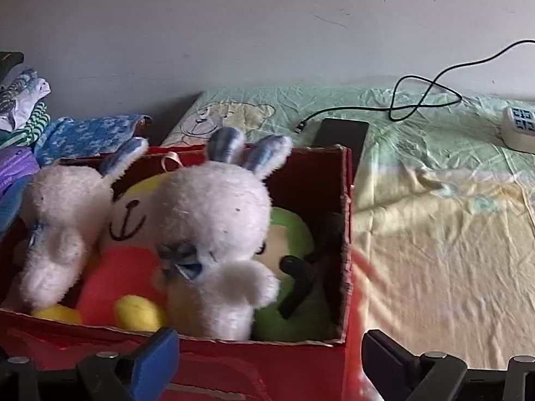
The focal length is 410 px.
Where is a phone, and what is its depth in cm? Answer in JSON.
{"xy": [347, 133], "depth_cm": 57.8}
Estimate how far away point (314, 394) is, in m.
0.248
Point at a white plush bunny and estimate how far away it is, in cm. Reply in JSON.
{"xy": [211, 209], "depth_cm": 22.4}
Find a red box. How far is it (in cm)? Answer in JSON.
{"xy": [280, 383], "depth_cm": 24.2}
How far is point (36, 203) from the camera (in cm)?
26.4
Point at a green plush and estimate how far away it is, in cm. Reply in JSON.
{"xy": [290, 236], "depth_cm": 28.5}
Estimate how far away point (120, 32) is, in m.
0.707
